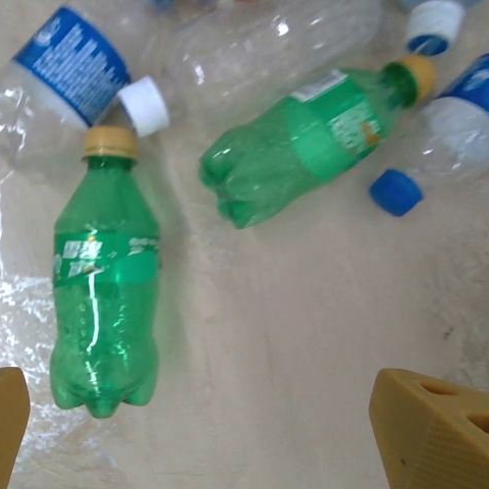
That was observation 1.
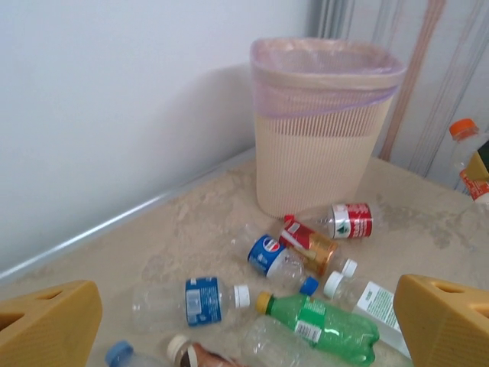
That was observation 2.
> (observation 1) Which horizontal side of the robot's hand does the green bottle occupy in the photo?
left
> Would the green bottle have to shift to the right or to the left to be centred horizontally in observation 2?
left
